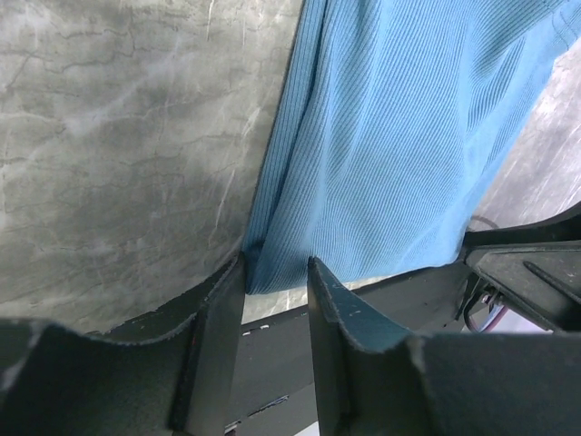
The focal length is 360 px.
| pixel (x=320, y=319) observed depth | 9 centimeters. |
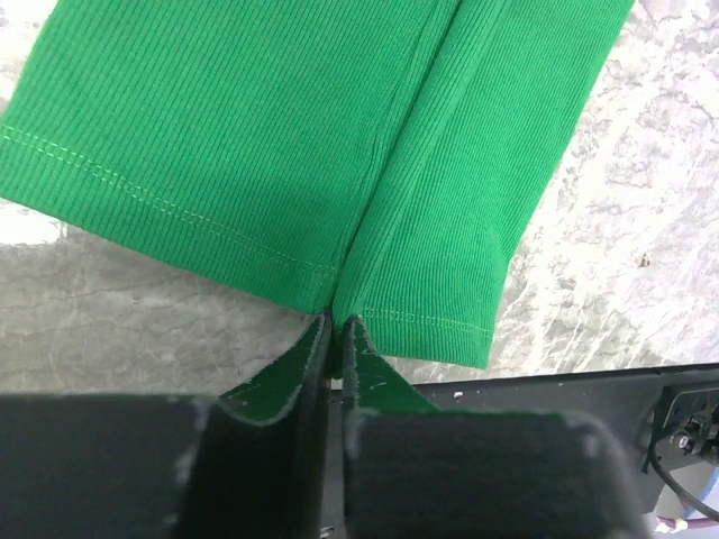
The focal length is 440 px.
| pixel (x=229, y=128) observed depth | 14 centimeters. |
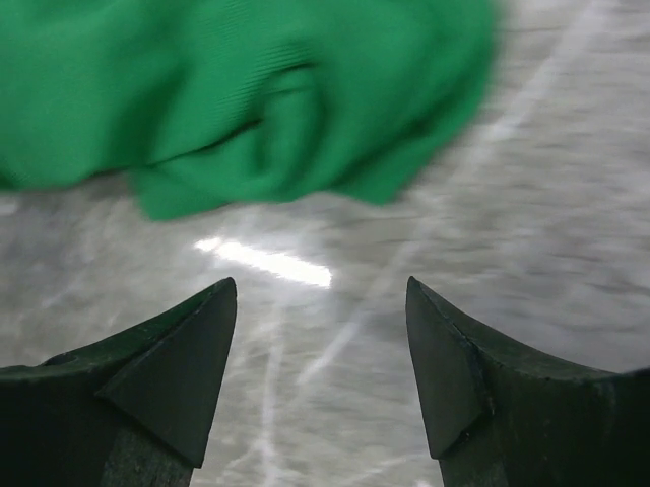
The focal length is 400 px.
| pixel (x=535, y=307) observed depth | 18 centimeters. |
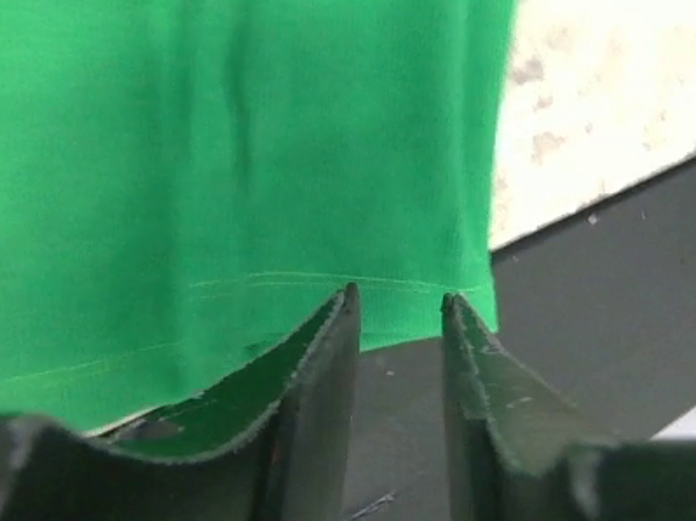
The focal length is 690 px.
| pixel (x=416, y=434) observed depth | 23 centimeters. |
